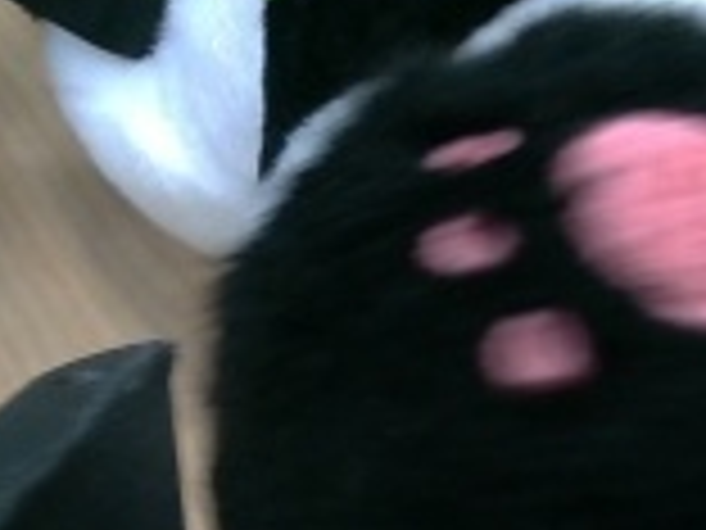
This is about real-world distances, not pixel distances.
distance the spot at <110, 496> to the spot at <33, 192>: 19.9cm
Distance (the spot at <119, 514>, the spot at <79, 20>): 11.0cm
nearer to lens (the spot at <79, 20> / the spot at <128, 210>): The spot at <79, 20>
estimated depth of the spot at <156, 278>: 23.8cm
depth reading for the spot at <110, 496>: 8.2cm
the spot at <119, 514> z-depth: 8.3cm
straight-line distance the spot at <47, 310> to the spot at <156, 278>: 2.6cm
the spot at <47, 310> range from camera: 24.0cm
